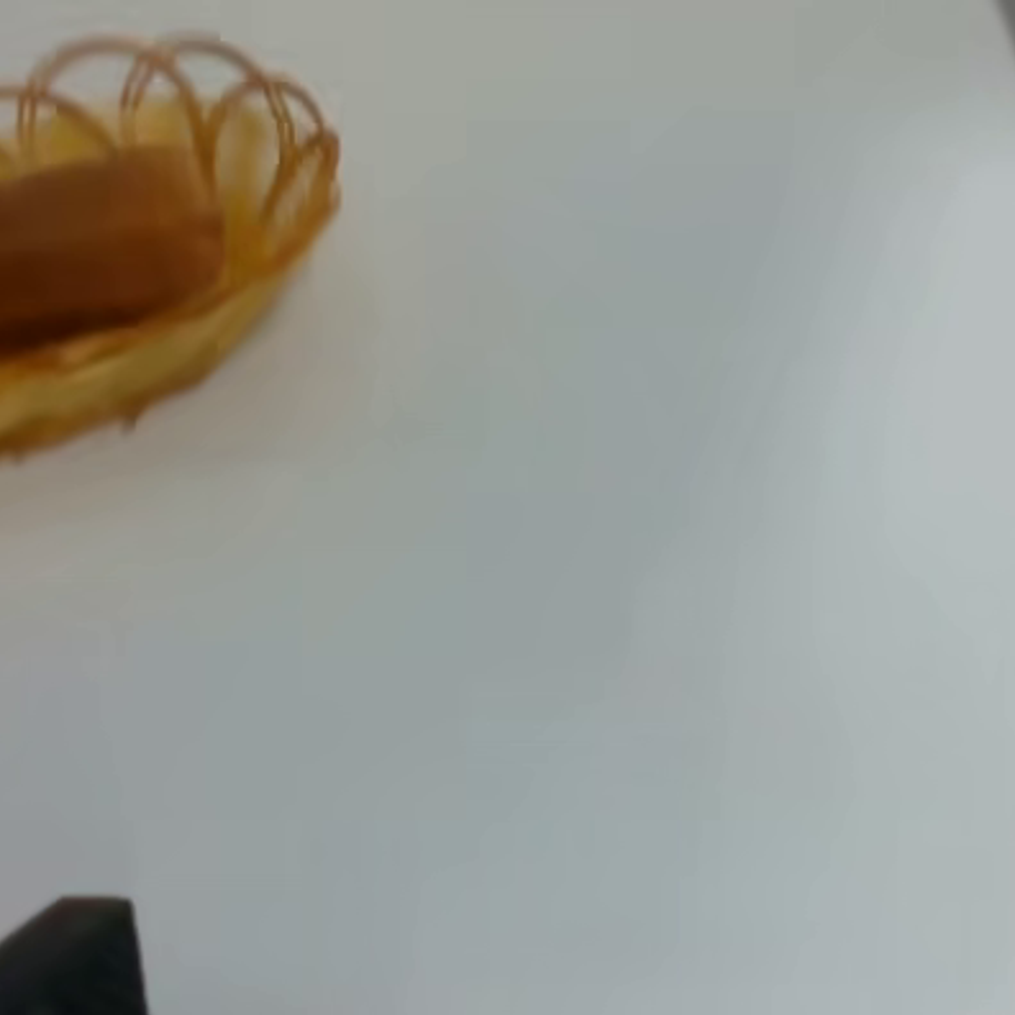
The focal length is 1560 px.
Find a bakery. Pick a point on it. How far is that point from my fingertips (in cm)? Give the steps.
Where the fingertips would meet: at (668, 1006), depth ≈ 12.0 cm
Bakery: at (70, 244), depth ≈ 39.9 cm
Forward = object depth − fingertip depth = 39.9 − 12.0 = 27.9 cm
Right of the fingertips ≈ -14.6 cm
Down from the fingertips ≈ -12.4 cm
Total distance = √(forward² + right² + down²) = √(27.9² + (-14.6)² + (-12.4)²) = 33.8 cm
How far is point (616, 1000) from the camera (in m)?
0.324
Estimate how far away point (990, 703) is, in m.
0.378
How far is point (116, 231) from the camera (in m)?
0.402
